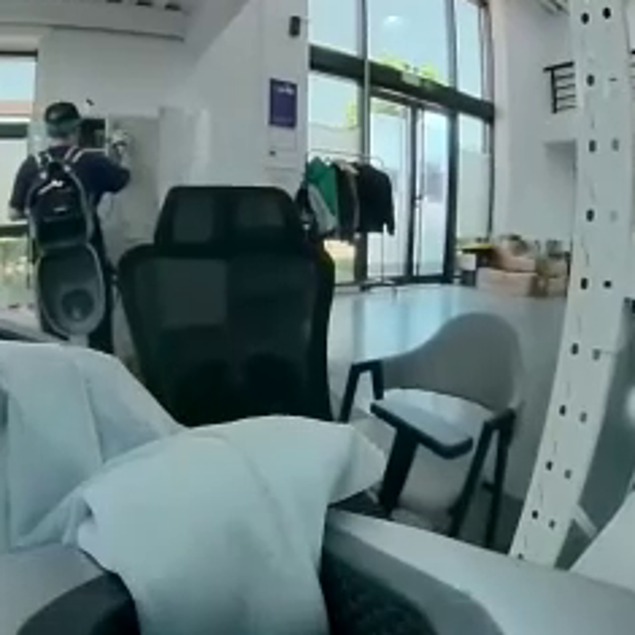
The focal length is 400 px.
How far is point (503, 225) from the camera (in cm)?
513.3
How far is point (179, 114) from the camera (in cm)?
298.9
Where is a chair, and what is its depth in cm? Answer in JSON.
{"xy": [236, 314], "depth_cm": 93.0}
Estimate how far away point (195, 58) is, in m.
3.156
